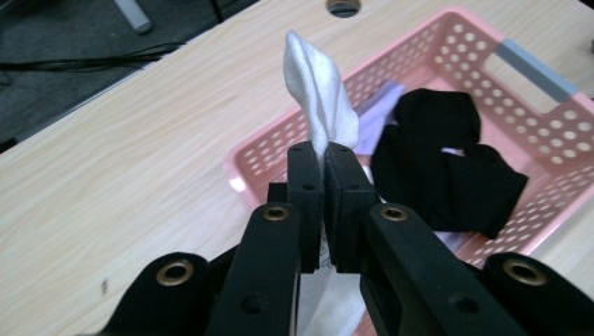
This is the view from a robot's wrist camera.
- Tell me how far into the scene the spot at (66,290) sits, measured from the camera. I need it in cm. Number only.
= 31.1
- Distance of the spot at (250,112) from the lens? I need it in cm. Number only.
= 37.6
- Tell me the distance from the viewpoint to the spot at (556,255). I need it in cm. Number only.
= 30.7
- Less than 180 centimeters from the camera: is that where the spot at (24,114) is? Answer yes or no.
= yes
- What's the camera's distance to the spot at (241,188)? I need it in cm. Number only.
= 25.3
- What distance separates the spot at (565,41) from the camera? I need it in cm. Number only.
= 40.1
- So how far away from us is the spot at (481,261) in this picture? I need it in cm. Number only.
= 26.3
